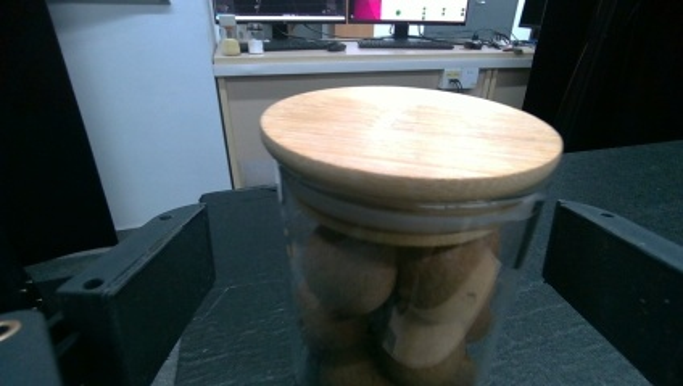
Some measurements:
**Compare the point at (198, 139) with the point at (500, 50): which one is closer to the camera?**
The point at (198, 139).

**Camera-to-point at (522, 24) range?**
1.92 m.

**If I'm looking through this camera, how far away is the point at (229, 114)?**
1.42 m.

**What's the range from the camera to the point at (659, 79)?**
1.26 m.

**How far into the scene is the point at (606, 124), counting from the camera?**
1.43 m.

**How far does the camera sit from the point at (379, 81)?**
1.50 m.

